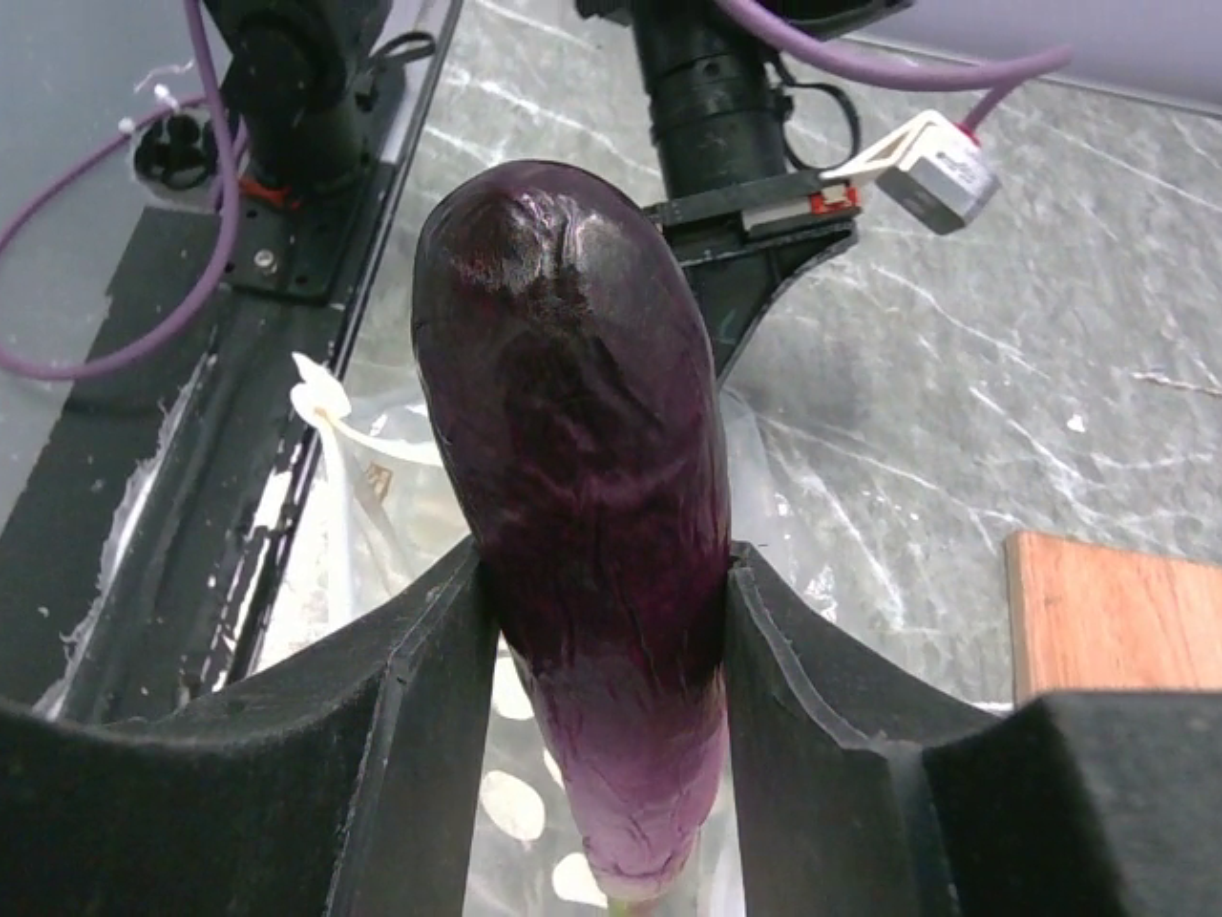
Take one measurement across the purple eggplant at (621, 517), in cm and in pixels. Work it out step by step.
Real size: about 3.8 cm
Endpoints: (483, 562), (725, 485)
Size in pixels = sqrt((725 - 483)^2 + (562 - 485)^2) = 254 px
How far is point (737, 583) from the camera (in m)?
0.121
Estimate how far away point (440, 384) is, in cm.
11.1
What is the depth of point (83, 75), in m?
0.513
